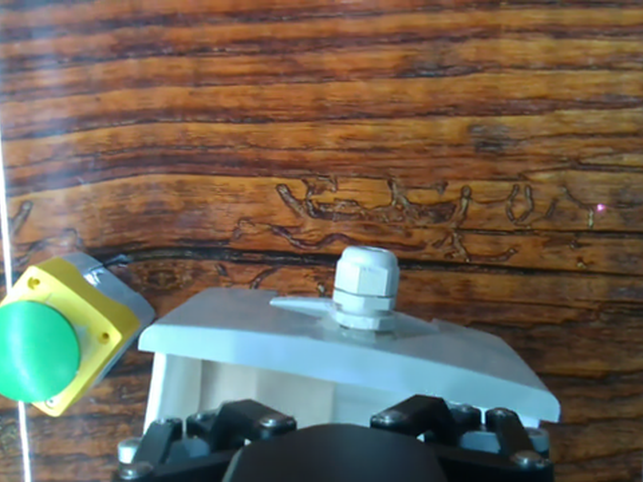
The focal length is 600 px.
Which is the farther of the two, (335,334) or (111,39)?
(111,39)

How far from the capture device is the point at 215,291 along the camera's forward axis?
1.020 ft

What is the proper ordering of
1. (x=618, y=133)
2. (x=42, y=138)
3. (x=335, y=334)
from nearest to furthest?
(x=335, y=334) → (x=618, y=133) → (x=42, y=138)

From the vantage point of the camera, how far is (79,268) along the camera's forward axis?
40.5 centimetres

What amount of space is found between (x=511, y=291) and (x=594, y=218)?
0.074m

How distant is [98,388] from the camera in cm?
44.7

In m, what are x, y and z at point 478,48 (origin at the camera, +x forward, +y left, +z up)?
(0.401, -0.105, 0.128)

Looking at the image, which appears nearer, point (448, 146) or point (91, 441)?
point (448, 146)

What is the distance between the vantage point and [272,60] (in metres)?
0.412

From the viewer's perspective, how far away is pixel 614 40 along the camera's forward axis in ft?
1.290

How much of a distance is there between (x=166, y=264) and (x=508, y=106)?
260 millimetres

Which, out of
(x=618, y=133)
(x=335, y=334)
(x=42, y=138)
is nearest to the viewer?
(x=335, y=334)

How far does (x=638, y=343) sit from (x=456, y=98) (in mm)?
211

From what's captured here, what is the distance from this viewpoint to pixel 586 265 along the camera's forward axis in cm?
41.1

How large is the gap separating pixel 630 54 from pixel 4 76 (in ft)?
1.388

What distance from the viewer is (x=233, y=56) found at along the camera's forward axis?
0.413 metres

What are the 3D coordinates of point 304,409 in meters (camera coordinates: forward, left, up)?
(0.265, 0.007, -0.073)

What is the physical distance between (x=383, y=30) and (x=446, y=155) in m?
0.094

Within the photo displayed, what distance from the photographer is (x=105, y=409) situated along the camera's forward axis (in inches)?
17.65

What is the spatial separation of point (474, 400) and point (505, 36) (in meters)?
0.270

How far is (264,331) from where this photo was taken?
239 millimetres

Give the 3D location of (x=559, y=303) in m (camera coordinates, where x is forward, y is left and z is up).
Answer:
(0.415, -0.165, -0.043)

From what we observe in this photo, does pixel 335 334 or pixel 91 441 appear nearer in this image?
pixel 335 334
